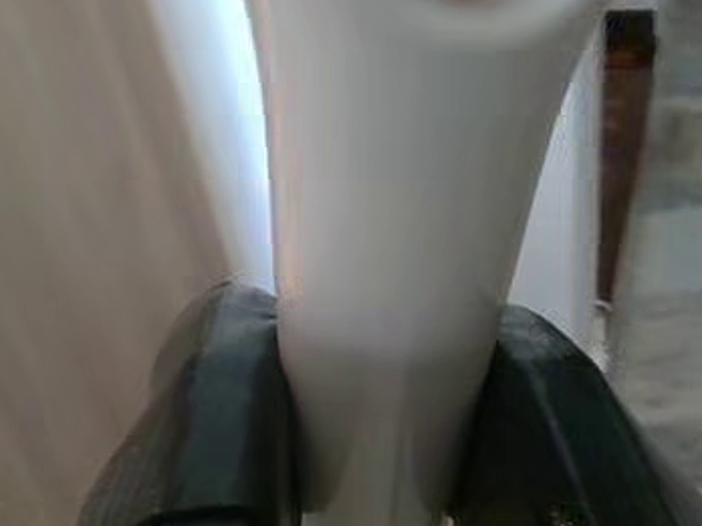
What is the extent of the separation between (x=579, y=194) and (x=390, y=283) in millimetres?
796

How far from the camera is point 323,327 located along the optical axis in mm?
72

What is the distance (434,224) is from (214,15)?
84.4 centimetres

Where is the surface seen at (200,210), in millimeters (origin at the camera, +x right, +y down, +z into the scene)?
(-181, -63, 986)

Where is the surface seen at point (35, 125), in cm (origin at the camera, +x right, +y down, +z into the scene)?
(-29.6, -12.8, 76.1)

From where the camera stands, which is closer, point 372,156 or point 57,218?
point 372,156

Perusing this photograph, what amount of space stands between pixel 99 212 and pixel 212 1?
0.25 m

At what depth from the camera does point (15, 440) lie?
2.459 feet

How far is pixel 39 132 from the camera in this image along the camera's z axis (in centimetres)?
76.5

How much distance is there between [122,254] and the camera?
2.837 feet

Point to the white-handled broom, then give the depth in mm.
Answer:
(416,194), 63 mm

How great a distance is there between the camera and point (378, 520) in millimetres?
90

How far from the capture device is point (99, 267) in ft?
2.74

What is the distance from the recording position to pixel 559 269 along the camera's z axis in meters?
0.86

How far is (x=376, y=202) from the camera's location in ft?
0.21

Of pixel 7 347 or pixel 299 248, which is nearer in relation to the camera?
pixel 299 248

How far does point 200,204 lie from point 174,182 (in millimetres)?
59

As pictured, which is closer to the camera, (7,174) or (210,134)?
(7,174)
